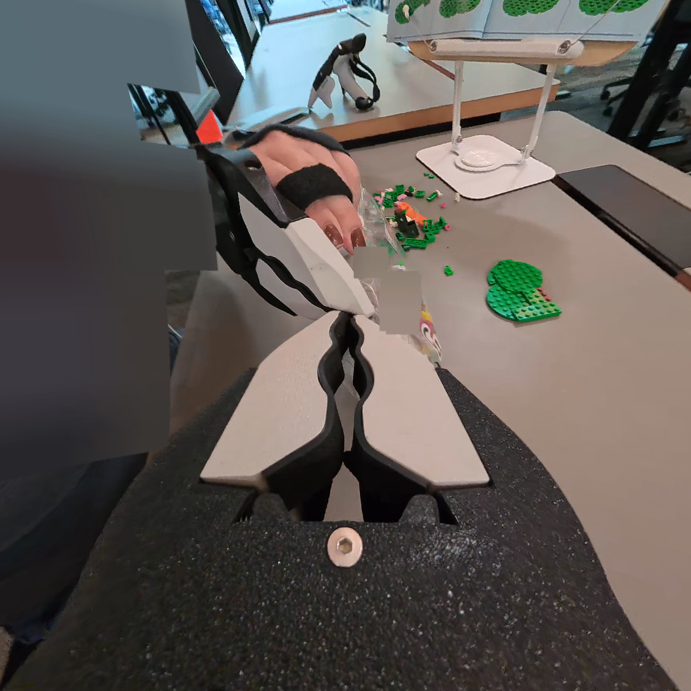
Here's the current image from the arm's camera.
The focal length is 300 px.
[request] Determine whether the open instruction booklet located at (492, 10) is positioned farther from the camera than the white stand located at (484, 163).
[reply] Nope
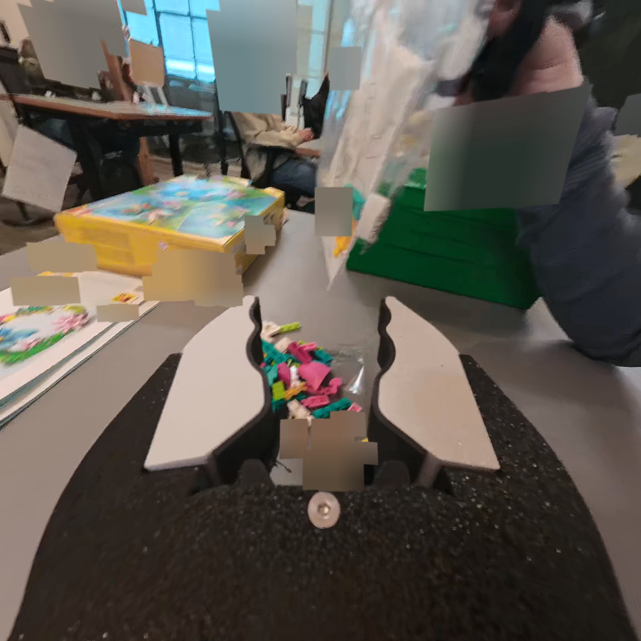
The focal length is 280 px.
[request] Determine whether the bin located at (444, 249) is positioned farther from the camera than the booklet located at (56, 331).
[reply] Yep
